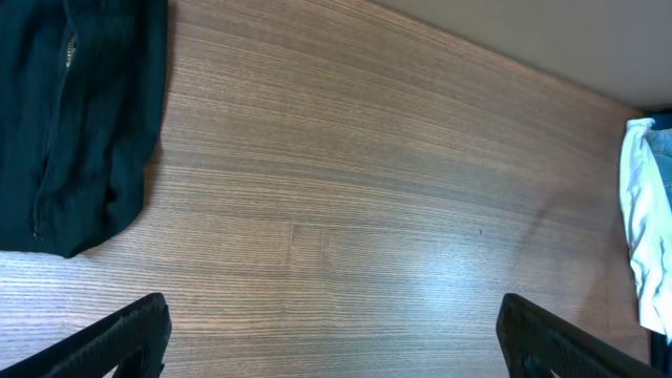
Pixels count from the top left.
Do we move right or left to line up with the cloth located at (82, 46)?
left
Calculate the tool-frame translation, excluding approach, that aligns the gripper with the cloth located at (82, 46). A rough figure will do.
left 17 cm; up 6 cm
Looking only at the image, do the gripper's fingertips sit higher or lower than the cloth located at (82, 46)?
lower
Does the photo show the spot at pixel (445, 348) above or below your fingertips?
below
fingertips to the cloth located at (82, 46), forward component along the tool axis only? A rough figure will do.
18 cm
